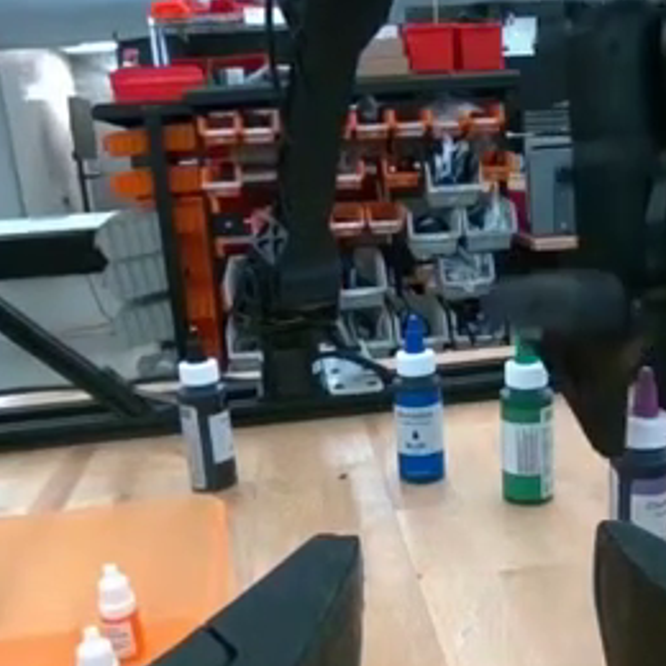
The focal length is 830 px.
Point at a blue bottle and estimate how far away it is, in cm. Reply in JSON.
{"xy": [423, 467], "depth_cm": 59.0}
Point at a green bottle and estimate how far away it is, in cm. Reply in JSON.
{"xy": [526, 395], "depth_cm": 52.7}
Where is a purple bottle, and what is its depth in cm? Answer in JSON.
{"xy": [644, 470], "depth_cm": 42.9}
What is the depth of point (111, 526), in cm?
43.3
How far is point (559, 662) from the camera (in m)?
0.386
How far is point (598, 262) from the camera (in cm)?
39.2
